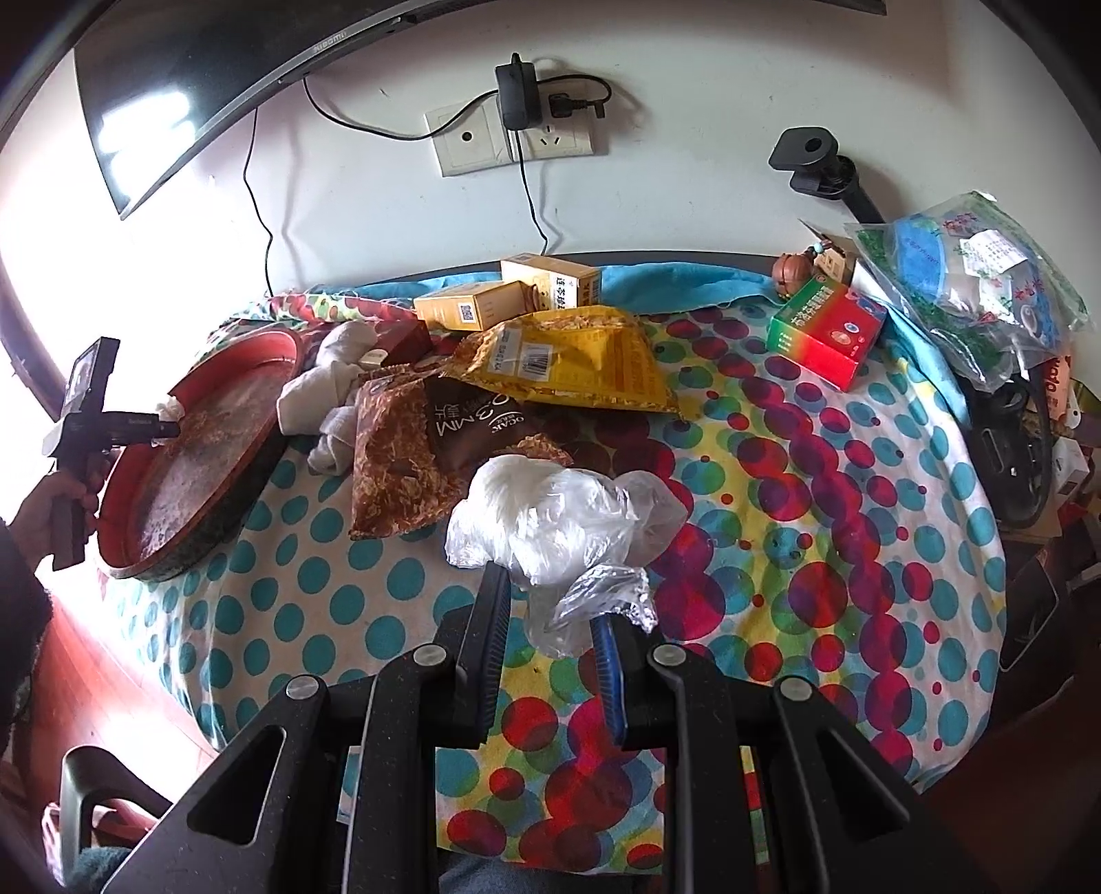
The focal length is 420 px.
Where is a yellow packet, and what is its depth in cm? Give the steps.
Location: (590, 355)
Endpoints: (458, 346), (654, 360)
Apparent span = sqrt((654 - 458)**2 + (360 - 346)**2) = 196 px
True span ~ 12.2 cm
Depth = focal length * true span / apparent span = 420 * 12.2 / 196 = 26.1 cm
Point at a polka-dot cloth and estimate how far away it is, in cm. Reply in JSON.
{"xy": [835, 553], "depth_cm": 17.9}
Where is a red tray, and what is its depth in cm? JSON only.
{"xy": [231, 451], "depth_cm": 32.6}
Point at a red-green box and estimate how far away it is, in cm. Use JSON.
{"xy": [827, 327], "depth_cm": 24.6}
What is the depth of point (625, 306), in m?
0.344
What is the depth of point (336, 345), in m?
0.318
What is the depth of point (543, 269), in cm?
30.2
